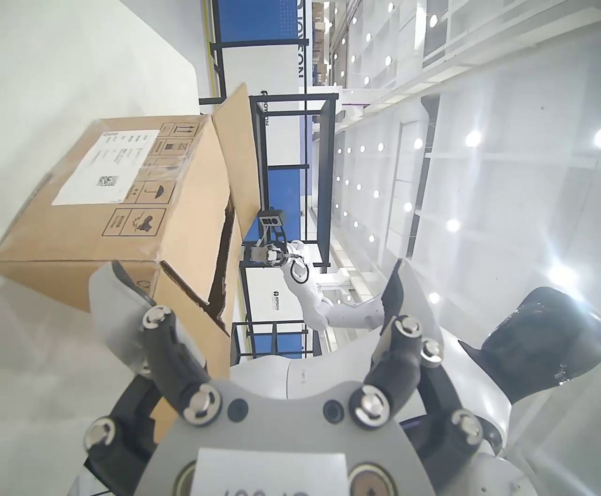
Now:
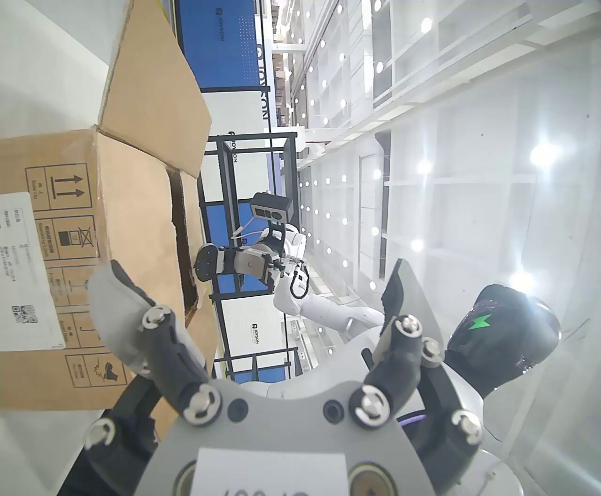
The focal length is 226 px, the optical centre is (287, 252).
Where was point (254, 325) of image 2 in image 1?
[275, 292]
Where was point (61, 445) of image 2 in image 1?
[95, 411]
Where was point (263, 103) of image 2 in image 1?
[299, 59]
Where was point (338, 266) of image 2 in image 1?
[364, 240]
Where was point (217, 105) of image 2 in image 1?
[250, 61]
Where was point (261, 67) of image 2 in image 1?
[300, 18]
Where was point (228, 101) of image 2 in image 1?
[261, 56]
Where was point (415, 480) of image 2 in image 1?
on the gripper
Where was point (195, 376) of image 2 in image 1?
on the gripper
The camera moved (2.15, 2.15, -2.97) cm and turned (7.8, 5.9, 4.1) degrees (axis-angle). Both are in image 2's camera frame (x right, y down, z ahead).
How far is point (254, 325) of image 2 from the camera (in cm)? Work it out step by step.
Same point in image 1: (275, 292)
Lens distortion: small
Without the rotation = (275, 292) rotated by (-7.8, -5.9, -4.1) degrees = (255, 327)
Parallax in y = 327 - 325 = 2 px, too small to triangulate
Depth ~ 372.0 cm
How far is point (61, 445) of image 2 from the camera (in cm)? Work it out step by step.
Same point in image 1: (95, 411)
Lens distortion: too large to triangulate
Depth ~ 25.9 cm
